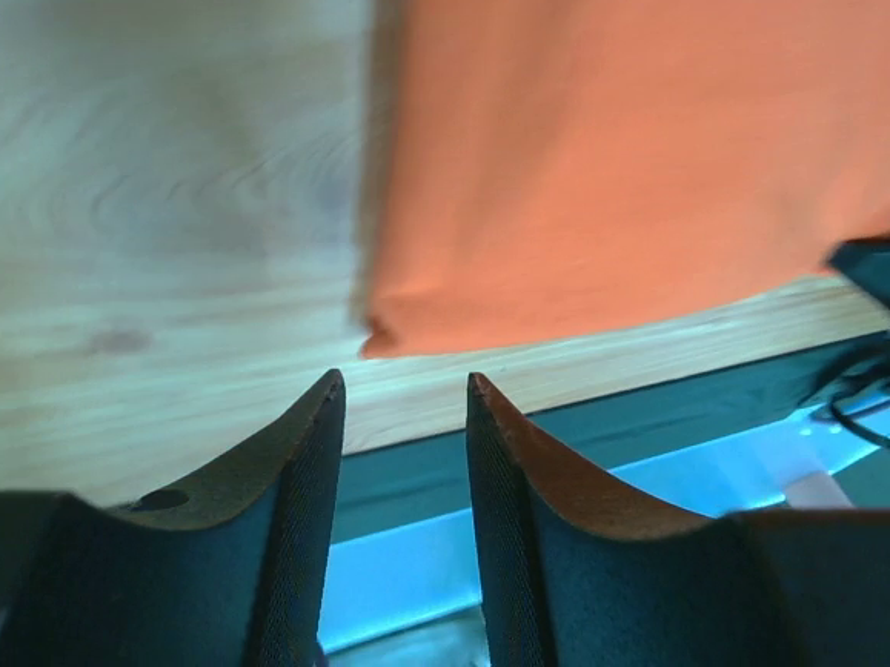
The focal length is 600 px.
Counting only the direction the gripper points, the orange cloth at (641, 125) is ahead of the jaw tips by 5.6 cm.
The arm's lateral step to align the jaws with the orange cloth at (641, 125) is 6.2 cm to the right.
